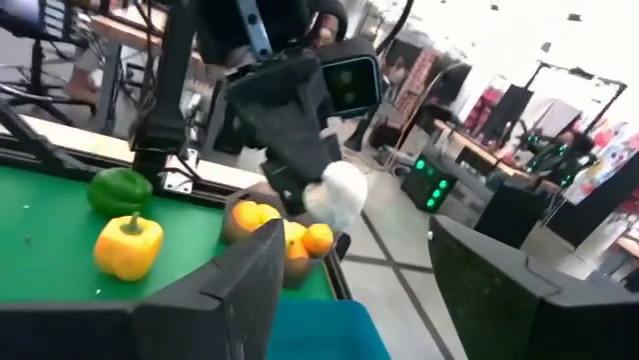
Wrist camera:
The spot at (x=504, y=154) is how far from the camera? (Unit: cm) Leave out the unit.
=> 324.6
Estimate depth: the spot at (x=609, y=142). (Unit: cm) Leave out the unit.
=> 362.0
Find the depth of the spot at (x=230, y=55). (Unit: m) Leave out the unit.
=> 0.202
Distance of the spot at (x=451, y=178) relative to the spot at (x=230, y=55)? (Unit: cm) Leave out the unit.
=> 339.7
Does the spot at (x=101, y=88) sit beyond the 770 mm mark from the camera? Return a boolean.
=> True
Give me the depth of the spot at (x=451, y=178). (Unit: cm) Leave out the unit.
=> 329.0
